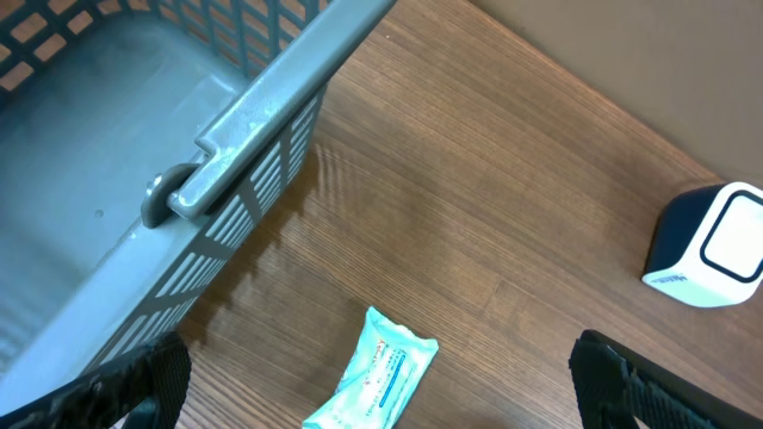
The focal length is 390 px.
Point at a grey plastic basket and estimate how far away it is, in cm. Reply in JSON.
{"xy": [138, 78], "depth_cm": 36.3}
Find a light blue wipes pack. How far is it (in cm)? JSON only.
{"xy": [394, 355], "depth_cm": 36.0}
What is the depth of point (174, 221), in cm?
12.4
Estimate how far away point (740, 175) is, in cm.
48.9
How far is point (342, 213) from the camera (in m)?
0.401
